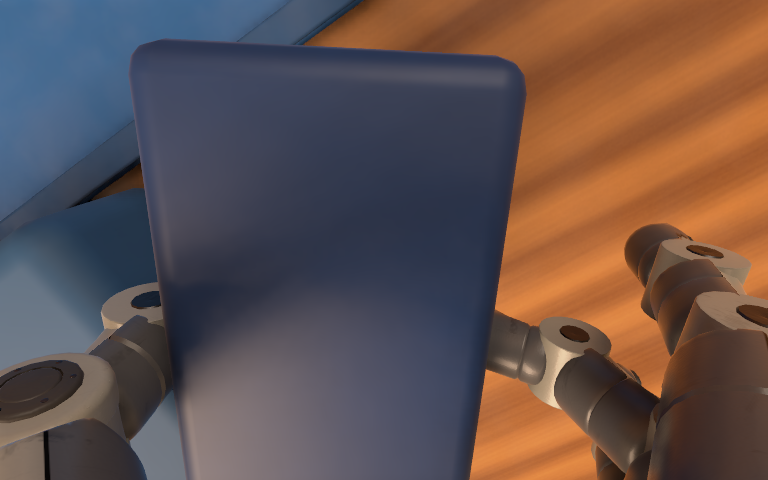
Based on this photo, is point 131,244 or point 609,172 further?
point 609,172

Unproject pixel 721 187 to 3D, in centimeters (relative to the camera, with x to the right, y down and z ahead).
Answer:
(20.3, -3.2, 24.3)

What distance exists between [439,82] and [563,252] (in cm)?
20.7

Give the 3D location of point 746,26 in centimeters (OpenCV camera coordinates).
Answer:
(19.3, -11.4, 21.6)

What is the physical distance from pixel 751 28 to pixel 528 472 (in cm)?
32.4

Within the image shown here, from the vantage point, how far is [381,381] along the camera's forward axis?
11.0 cm

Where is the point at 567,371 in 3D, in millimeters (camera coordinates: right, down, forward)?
(53, 38, 117)

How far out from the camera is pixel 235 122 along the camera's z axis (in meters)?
0.088

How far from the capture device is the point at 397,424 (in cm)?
11.4

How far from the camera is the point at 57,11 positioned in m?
0.218

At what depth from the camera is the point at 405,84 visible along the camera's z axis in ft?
0.282

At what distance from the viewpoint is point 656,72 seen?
0.738ft

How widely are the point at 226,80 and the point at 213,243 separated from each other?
3.7cm

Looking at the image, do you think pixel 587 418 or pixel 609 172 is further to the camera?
pixel 609 172

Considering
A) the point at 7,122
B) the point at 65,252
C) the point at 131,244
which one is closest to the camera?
the point at 65,252

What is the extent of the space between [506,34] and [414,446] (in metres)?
0.210

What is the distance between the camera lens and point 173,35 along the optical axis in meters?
0.220

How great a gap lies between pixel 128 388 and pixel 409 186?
0.084m

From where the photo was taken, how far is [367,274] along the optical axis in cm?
10.0

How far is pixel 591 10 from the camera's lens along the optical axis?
21.6 centimetres

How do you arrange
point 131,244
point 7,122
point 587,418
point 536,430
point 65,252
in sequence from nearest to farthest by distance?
point 587,418 → point 65,252 → point 131,244 → point 7,122 → point 536,430

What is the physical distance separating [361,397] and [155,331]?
60 millimetres

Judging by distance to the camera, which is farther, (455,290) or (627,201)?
(627,201)
